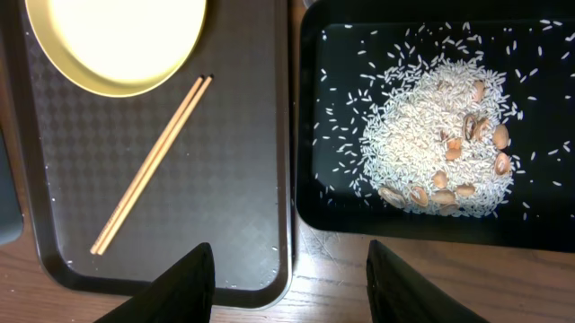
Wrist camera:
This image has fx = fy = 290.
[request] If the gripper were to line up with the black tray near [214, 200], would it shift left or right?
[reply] Looks like left.
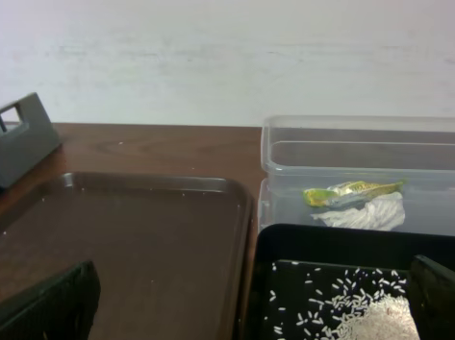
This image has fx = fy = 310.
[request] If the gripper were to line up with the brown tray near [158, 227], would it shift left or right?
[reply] Looks like left.
